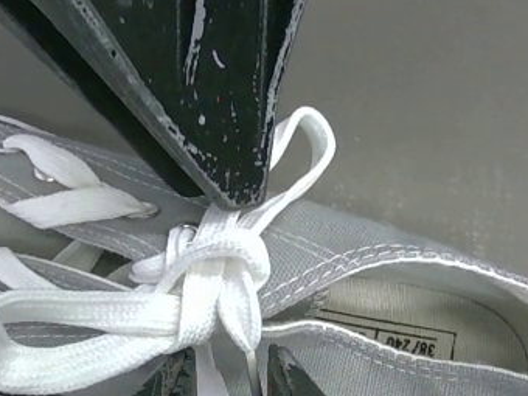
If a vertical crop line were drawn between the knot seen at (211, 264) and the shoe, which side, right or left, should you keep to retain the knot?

right

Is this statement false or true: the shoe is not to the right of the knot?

true

